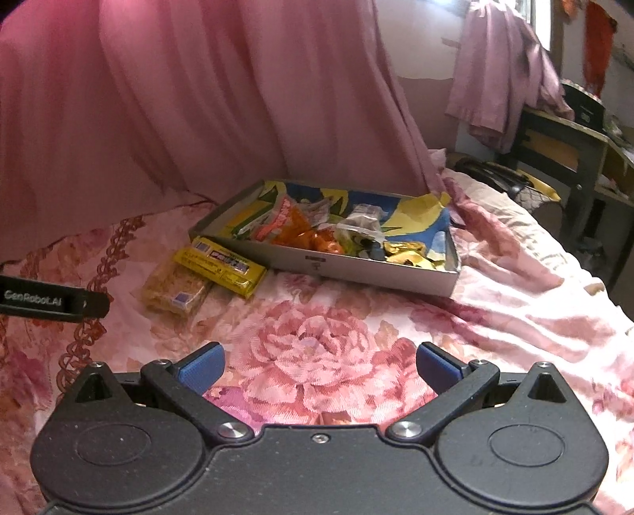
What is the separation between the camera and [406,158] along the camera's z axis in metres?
0.54

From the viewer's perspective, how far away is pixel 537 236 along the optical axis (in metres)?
0.40

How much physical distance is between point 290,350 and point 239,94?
0.50m

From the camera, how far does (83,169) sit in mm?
443

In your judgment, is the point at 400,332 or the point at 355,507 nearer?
the point at 355,507

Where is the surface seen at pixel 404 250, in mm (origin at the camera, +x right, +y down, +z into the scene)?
(115, -32, 397)

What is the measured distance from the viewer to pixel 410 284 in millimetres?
332

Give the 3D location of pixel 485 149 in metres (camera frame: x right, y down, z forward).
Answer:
(0.527, -0.394, 0.784)

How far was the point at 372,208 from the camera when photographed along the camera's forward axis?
44.4 centimetres

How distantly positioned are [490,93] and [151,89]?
802 millimetres

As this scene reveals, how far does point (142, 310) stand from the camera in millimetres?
290

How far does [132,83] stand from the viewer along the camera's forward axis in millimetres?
371

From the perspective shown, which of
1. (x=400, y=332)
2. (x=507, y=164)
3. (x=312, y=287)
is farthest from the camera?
(x=507, y=164)

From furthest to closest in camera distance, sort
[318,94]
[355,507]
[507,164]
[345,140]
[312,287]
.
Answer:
[507,164], [345,140], [318,94], [312,287], [355,507]

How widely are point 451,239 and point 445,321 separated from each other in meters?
0.13

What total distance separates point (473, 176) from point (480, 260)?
1.165 ft

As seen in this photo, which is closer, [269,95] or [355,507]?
[355,507]

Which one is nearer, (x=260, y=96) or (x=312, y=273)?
(x=312, y=273)

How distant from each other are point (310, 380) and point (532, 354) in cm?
25.7

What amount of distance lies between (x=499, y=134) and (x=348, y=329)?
778 mm

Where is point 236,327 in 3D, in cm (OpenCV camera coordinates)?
(-8.5, 5.5, 28.9)

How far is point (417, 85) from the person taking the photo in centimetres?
63.9

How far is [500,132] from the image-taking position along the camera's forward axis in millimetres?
627
